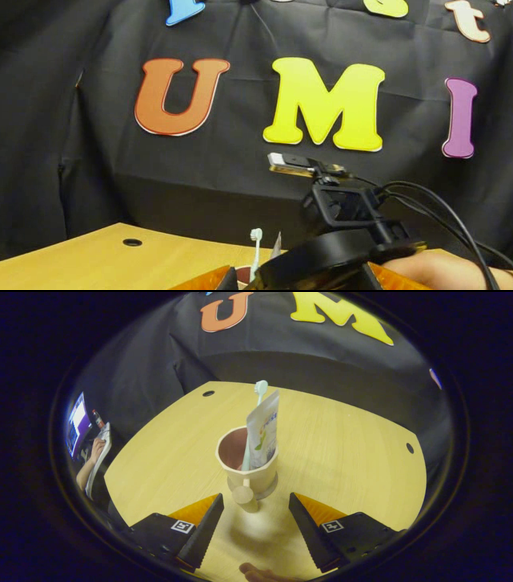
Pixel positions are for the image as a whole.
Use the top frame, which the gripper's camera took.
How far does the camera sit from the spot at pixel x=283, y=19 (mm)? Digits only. 759
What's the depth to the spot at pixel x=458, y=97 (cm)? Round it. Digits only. 62
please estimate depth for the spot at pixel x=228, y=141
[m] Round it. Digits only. 0.70
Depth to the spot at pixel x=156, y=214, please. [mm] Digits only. 680
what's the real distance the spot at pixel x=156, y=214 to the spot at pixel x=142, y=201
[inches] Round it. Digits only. 2
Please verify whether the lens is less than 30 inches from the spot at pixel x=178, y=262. Yes
